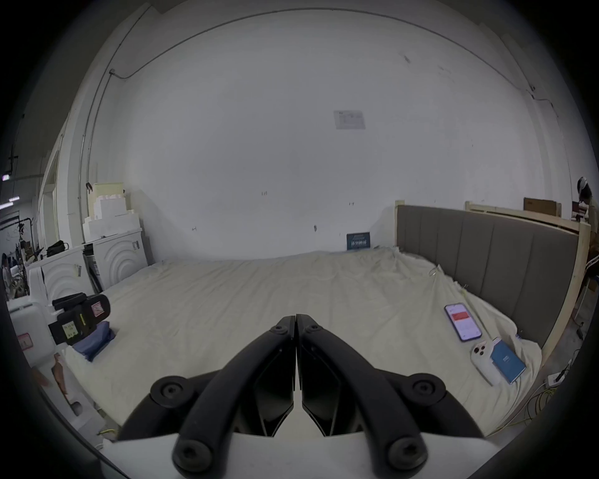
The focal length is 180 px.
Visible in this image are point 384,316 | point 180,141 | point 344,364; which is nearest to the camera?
point 344,364

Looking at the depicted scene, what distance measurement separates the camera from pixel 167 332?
43.9 centimetres

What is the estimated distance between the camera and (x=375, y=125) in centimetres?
106.3

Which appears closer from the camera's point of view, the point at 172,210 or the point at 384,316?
the point at 384,316

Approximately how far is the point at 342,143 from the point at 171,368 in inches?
57.08

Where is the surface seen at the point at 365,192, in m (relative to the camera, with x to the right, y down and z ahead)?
(0.464, -0.332, 1.176)

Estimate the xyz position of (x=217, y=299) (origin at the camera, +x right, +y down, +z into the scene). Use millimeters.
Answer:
(-343, 252, 667)

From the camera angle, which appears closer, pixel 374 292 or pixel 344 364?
pixel 344 364

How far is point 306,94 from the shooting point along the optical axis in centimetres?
104.1

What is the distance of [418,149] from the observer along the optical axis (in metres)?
1.071

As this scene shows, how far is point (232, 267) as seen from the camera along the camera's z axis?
3.477 ft

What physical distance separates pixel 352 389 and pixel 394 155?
1.428 meters

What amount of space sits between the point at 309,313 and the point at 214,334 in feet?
1.031

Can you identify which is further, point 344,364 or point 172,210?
point 172,210

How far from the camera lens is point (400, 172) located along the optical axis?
1.123m

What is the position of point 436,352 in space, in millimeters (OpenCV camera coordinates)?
(337, 278, 291)

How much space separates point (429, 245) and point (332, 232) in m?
0.666

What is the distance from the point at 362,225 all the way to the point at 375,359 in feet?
3.299

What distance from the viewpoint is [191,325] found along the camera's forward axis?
1.617 ft

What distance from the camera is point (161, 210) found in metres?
1.291

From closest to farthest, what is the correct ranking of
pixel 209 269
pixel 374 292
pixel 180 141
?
pixel 374 292
pixel 209 269
pixel 180 141

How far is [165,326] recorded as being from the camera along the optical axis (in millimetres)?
469

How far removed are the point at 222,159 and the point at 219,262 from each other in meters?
0.770
